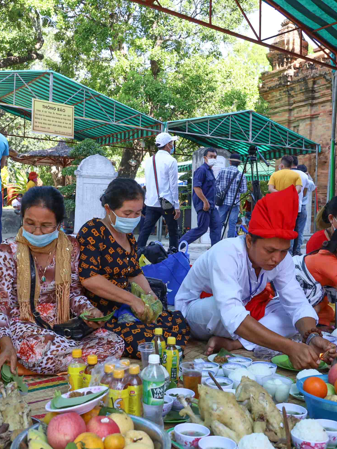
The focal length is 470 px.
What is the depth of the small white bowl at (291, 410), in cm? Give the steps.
Endpoints: (276, 404), (306, 416)
True span ≈ 13.8 cm
Span in the image = √((306 - 276)² + (416 - 404)²) = 32 px
Distance from the camera = focal length · true span / span in the image = 470 · 13.8 / 32 = 202.7 cm
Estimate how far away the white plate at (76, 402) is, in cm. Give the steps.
Endpoints: (45, 409), (107, 391)
True span ≈ 21.7 cm
Span in the image = √((107 - 45)² + (409 - 391)²) = 65 px
Distance from the camera = focal length · true span / span in the image = 470 · 21.7 / 65 = 156.9 cm
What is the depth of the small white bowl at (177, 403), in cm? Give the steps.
Endpoints: (165, 394), (194, 394)
True span ≈ 13.3 cm
Span in the image = 194 - 165 = 29 px
Distance from the camera = focal length · true span / span in the image = 470 · 13.3 / 29 = 215.6 cm
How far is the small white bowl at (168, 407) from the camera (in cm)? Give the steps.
Endpoints: (170, 395), (162, 417)
True span ≈ 10.0 cm
Span in the image = √((170 - 162)² + (417 - 395)²) = 23 px
Distance from the camera = focal length · true span / span in the image = 470 · 10.0 / 23 = 204.3 cm
